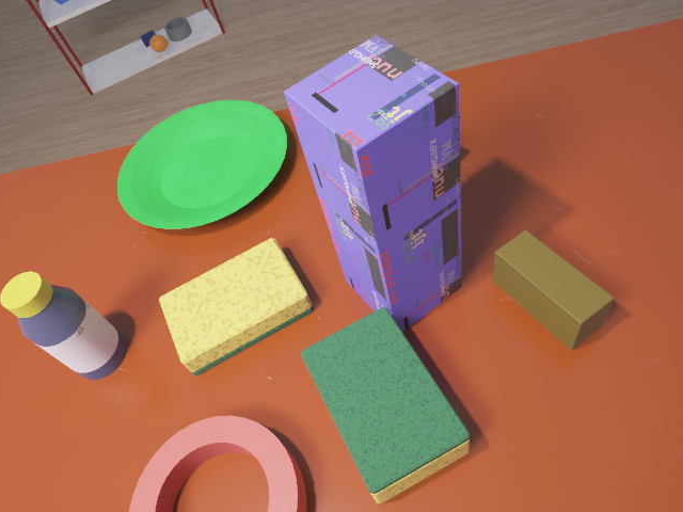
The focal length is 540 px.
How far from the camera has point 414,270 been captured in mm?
359

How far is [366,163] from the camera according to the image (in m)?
0.264

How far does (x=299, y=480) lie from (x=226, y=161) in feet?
1.095

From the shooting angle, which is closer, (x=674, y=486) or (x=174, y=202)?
(x=674, y=486)

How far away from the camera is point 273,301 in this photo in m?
0.413

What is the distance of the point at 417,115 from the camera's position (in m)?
0.264

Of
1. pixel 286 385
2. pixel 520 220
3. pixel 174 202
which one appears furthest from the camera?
pixel 174 202

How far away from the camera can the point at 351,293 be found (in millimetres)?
436

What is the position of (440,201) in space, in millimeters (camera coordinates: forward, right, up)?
(325, 59, 33)

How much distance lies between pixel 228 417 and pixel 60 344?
0.447 feet

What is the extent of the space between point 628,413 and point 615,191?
0.188 meters

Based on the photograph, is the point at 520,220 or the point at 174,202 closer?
the point at 520,220

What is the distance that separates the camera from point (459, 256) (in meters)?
0.385

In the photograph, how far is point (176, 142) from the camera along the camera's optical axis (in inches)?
22.84

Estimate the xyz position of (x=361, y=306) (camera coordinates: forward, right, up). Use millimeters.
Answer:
(428, 16, -40)

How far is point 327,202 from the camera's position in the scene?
13.77 inches

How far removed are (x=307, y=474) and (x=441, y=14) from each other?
1952 millimetres
